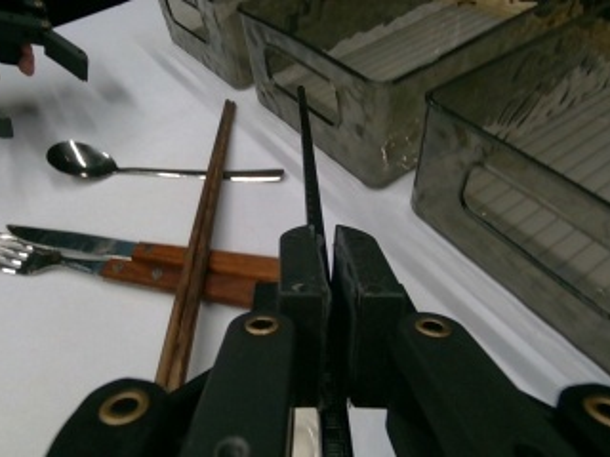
What's the camera's distance to the spot at (258, 23)?
Answer:
276 millimeters
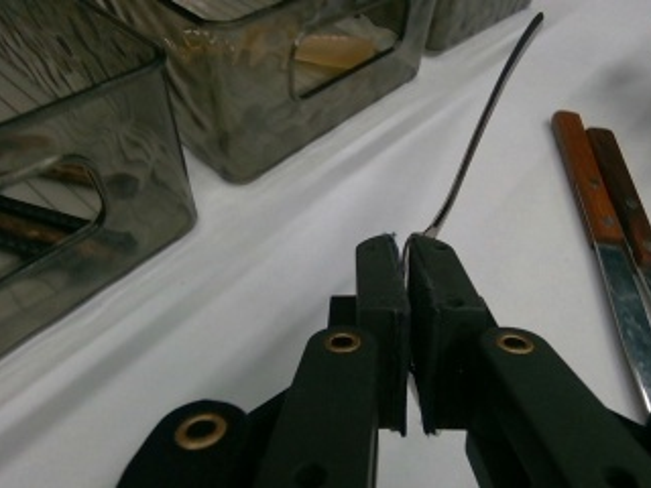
What's the camera's distance to the fork at (641, 234)?
Answer:
192 millimeters
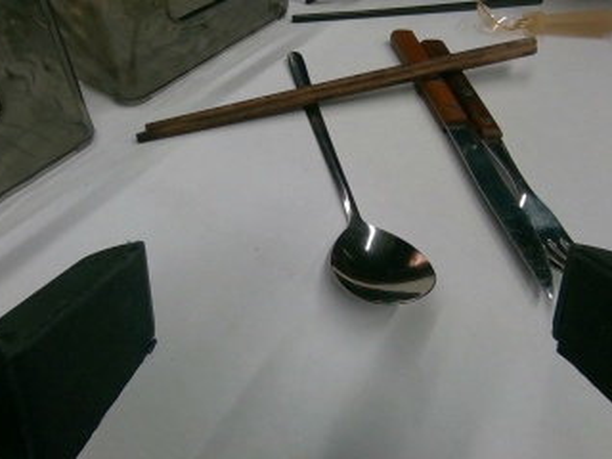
What's the camera's distance to the metal spoon at (368, 234)?
Answer:
169 millimeters
